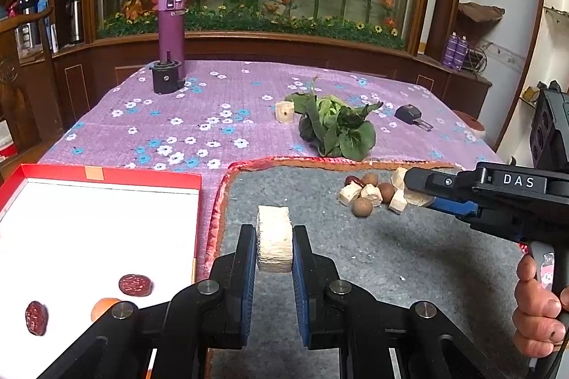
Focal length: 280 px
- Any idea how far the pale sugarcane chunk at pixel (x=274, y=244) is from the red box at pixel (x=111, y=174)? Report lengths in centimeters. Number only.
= 26.9
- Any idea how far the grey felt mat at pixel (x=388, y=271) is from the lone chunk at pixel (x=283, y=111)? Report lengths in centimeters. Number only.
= 31.9
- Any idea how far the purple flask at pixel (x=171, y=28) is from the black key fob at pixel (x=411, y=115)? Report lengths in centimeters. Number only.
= 56.5
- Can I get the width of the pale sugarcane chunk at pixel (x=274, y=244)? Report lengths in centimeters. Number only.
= 1.4
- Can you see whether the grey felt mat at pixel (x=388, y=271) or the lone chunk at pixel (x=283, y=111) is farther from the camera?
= lone chunk
